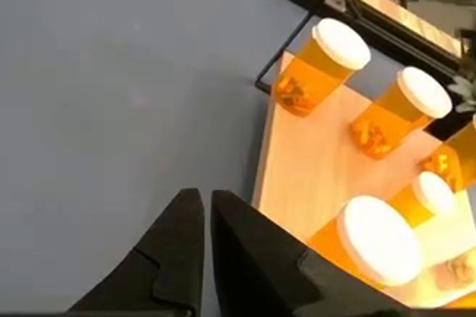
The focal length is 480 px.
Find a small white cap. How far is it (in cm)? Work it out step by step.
Location: (375, 234)
Endpoints: (349, 201), (408, 280)
Size in pixels = sqrt((408 - 349)**2 + (280 - 201)**2) = 99 px
Actual size ~ 4.3 cm
Distance = focal length * actual size / size in pixels = 480 * 4.3 / 99 = 20.8 cm
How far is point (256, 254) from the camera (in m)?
0.075
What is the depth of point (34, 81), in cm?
34.4
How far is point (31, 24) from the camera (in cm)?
37.8
